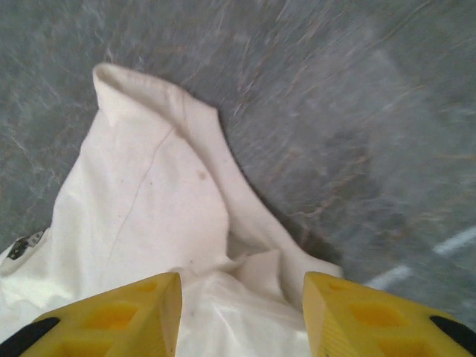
(1) Which way should the end effector shift to line up with the white cloth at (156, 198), left or right? Format: JSON
Solution: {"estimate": "left"}
(2) How far to go forward till I'm level with the white cloth (inches)? Format: JSON
Solution: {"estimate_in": 5.1}
